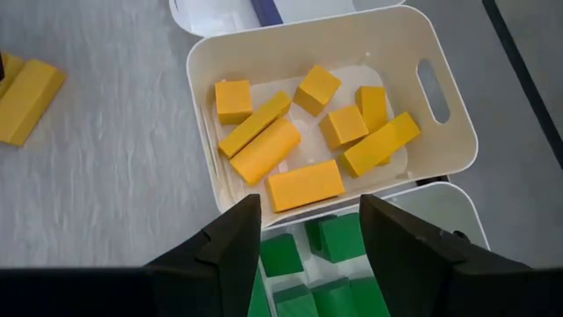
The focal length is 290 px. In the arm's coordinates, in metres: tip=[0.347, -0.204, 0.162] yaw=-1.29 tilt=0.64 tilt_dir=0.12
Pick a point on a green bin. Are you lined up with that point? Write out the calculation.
Green bin: pixel (457, 216)
Where the gripper would land if it went straight down: (281, 219)
Error right in the image ≈ 0.134 m
Error up in the image ≈ 0.003 m
Image right, in the arm's axes = (cos(yaw), sin(yaw)) = (cos(-1.29), sin(-1.29)) = (0.277, -0.961)
Image up, in the arm's axes = (-sin(yaw), cos(yaw)) = (0.961, 0.277)
Move = error right * image right + error up * image up = 0.134 * (0.277, -0.961) + 0.003 * (0.961, 0.277) = (0.040, -0.128) m
Target = tip + move = (0.347, -0.204) + (0.040, -0.128) = (0.387, -0.332) m
Distance to move = sqrt(0.040^2 + (-0.128)^2) = 0.134 m
Lined up (within 0.02 m)? 0.134 >= 0.02, so no
